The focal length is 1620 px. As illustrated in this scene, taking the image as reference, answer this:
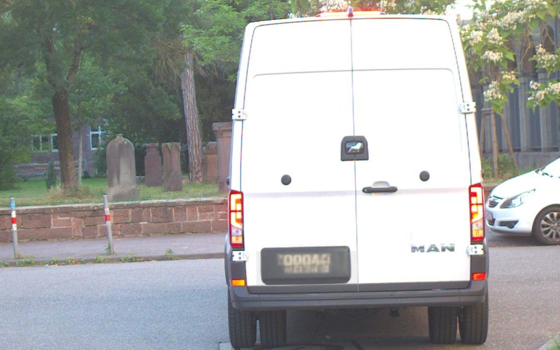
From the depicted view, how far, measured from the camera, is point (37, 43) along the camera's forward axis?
45273 millimetres

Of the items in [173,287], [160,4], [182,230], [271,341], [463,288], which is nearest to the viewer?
[463,288]

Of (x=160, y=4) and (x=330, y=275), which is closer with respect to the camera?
(x=330, y=275)

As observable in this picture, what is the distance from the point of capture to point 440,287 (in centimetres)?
1172

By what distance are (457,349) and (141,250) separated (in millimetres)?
14229

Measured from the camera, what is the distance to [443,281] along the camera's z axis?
38.4 feet

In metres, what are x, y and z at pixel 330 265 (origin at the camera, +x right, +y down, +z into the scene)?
(0.37, 0.65, 11.79)

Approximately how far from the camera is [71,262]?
82.7 ft

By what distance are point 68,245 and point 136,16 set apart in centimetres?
1767

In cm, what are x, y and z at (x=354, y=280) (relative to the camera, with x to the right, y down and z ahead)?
(54, 76, 1177)

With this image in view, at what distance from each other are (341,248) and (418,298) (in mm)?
657

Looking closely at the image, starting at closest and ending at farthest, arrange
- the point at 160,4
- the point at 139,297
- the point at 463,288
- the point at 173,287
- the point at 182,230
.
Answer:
the point at 463,288
the point at 139,297
the point at 173,287
the point at 182,230
the point at 160,4

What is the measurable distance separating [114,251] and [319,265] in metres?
15.1

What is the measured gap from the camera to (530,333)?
14076 mm

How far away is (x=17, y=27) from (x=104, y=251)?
18825mm

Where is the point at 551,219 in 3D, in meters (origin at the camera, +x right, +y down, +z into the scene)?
(4.08, 0.66, 24.42)

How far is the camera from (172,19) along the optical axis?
43.3 meters

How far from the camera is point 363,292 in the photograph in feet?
38.5

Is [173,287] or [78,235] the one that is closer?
[173,287]

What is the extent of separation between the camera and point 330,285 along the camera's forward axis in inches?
463

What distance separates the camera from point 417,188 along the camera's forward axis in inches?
463

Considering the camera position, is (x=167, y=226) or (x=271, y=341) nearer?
(x=271, y=341)

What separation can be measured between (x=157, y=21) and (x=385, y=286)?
32.6 meters
